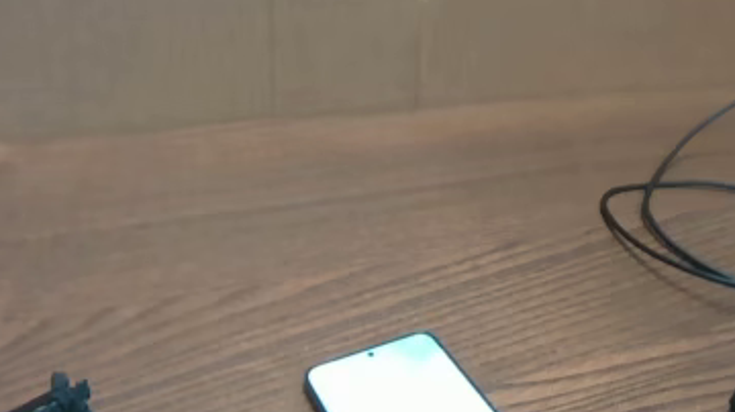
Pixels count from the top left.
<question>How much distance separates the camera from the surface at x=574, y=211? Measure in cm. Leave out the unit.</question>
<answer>50.4</answer>
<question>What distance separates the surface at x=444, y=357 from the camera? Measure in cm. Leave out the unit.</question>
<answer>34.6</answer>
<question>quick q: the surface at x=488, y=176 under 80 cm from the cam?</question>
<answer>Yes</answer>
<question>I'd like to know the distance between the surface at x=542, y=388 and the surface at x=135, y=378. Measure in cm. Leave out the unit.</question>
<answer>20.7</answer>
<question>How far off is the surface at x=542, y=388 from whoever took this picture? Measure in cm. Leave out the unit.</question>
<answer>34.3</answer>
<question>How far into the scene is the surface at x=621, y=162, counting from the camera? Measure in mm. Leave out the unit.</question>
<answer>585</answer>
